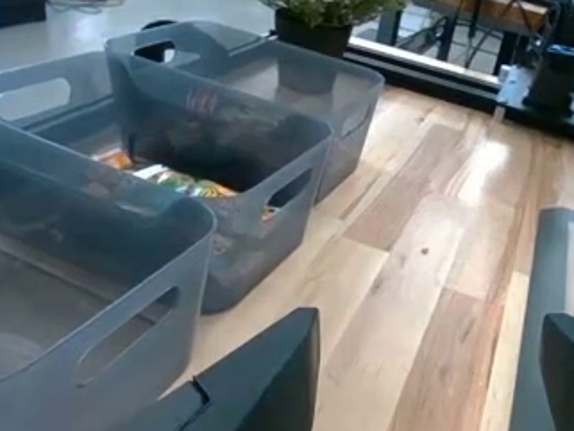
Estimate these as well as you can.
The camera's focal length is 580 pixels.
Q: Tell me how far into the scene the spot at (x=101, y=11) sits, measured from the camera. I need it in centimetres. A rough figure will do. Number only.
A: 339
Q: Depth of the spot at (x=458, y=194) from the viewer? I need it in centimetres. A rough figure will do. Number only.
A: 50
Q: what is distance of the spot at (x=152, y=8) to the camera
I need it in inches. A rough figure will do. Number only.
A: 128
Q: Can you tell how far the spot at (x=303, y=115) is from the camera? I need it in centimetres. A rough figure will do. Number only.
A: 41
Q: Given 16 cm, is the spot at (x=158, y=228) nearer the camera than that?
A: No.
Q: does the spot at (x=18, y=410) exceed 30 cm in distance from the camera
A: No.
